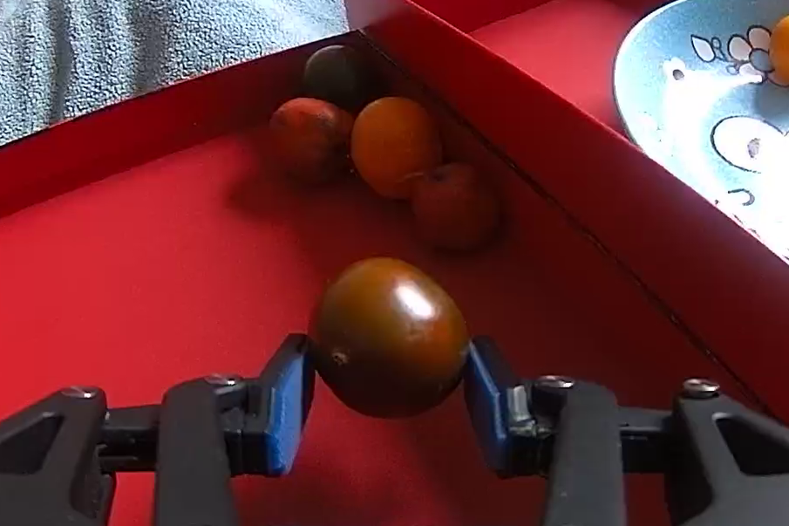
<question>Set the gripper width for the dark tomato seen at (391, 336): how wide is it?
(A) 0.034m
(B) 0.068m</question>
<answer>(A) 0.034m</answer>
<question>Which lies at the greater depth: the bed seen at (112, 0) or the dark tomato seen at (391, 336)?
(A) the bed
(B) the dark tomato</question>
<answer>(A) the bed</answer>
<question>How much distance separates the camera from the plate seen at (697, 70)?
(A) 0.534m
(B) 0.286m
(C) 0.154m</question>
<answer>(B) 0.286m</answer>
